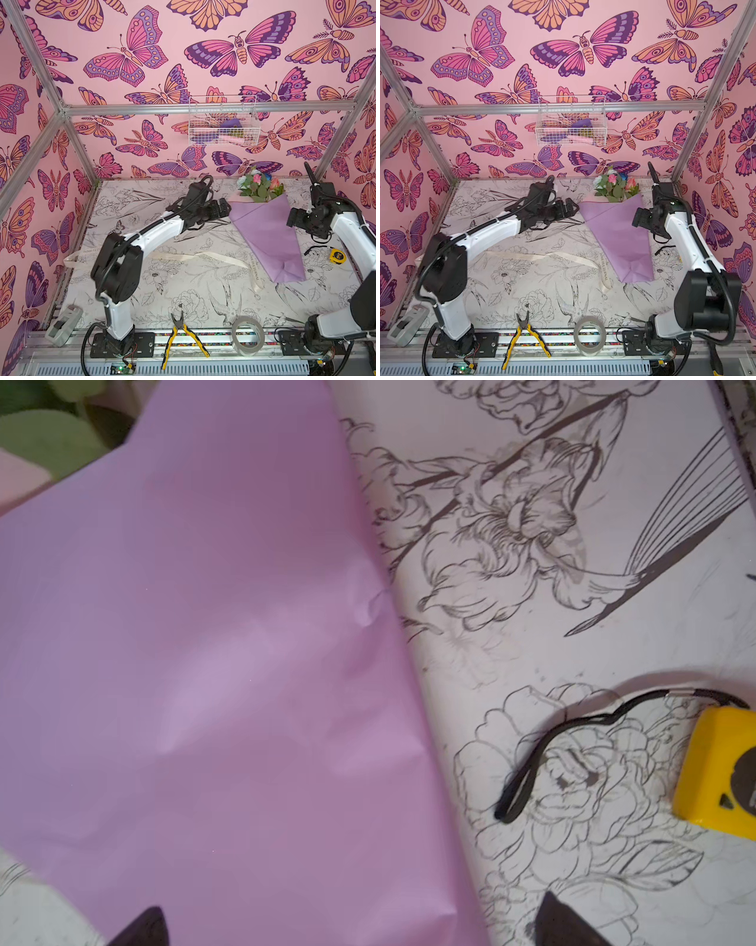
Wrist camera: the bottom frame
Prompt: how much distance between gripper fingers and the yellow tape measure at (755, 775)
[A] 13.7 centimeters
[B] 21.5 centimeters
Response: [B]

